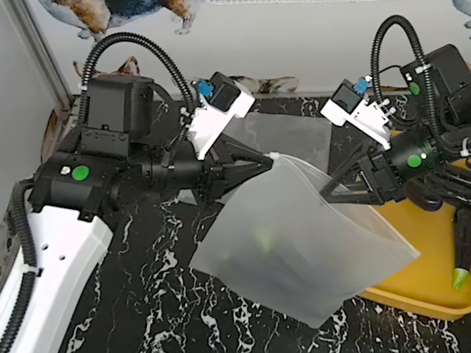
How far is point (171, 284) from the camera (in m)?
0.945
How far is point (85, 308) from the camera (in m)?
0.924
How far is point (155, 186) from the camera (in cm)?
58.4
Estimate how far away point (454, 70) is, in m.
0.582
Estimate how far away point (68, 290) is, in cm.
45.5
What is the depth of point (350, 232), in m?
0.655
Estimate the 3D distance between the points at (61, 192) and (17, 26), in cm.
74.0
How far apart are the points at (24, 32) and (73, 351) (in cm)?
63.5
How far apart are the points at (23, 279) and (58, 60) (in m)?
0.880
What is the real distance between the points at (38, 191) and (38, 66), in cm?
77.4
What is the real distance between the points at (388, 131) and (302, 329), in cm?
41.3
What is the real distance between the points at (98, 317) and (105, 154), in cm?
49.4
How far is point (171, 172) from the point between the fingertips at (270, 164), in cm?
13.5
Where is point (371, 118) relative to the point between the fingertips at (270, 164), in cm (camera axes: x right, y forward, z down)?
12.1, -3.4, -5.6
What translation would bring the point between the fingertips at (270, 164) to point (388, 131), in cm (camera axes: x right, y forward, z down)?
14.5, -1.6, -4.1
